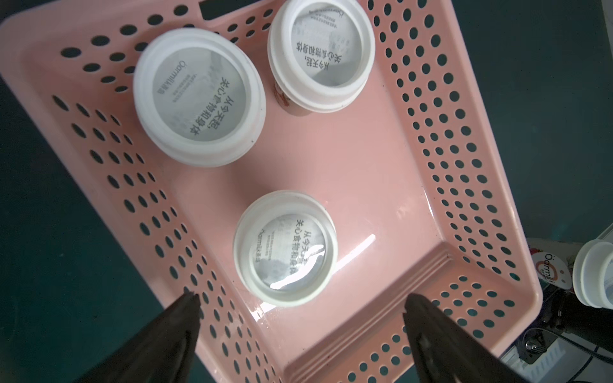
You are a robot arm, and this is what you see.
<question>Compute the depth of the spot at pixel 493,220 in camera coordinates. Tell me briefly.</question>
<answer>Roughly 0.199 meters.</answer>
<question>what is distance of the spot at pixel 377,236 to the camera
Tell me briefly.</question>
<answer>Roughly 0.238 meters from the viewpoint.</answer>
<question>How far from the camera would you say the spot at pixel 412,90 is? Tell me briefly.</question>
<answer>Maybe 0.201 meters.</answer>
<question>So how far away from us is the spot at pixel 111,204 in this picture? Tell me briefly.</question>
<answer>0.107 meters.</answer>
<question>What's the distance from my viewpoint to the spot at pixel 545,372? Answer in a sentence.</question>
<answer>The camera is 0.335 meters from the spot at pixel 545,372.</answer>
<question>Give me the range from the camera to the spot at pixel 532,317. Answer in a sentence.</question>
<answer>It's roughly 0.196 meters from the lens.</answer>
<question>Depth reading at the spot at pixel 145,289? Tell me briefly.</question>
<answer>Roughly 0.183 meters.</answer>
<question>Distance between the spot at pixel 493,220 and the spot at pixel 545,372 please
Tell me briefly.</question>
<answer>About 0.345 meters, straight-line.</answer>
